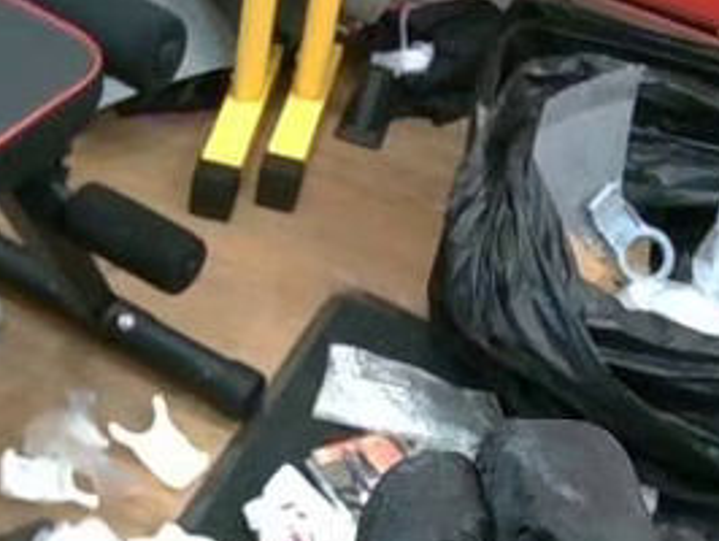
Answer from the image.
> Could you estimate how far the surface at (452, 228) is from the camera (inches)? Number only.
39.6
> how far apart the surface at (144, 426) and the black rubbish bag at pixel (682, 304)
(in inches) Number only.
20.8
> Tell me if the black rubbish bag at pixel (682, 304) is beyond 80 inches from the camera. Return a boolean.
False
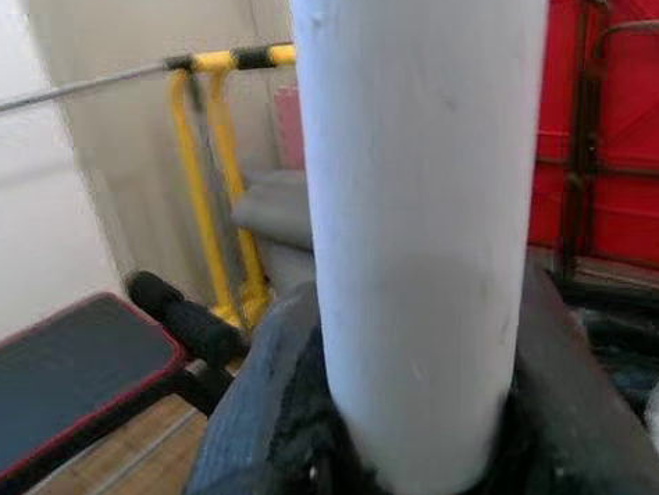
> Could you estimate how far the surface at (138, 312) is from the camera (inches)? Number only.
35.8
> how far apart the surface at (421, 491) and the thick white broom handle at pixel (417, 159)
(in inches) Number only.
1.5
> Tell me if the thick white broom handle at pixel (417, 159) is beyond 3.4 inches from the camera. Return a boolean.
False
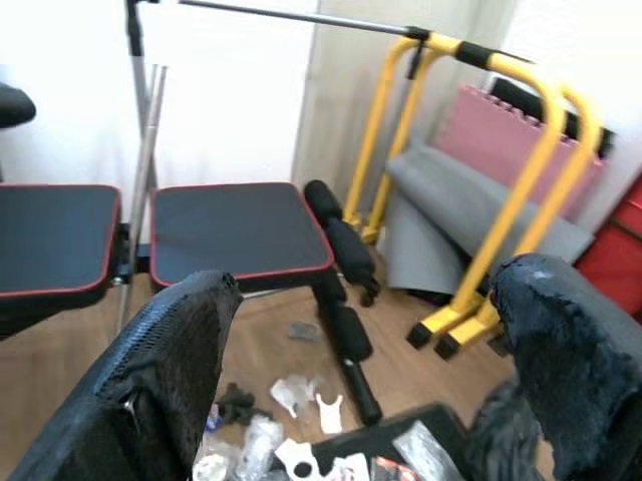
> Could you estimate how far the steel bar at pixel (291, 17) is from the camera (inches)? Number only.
31.3
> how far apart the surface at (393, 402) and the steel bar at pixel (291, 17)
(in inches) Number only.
34.5
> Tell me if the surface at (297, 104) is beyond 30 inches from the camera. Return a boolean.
True
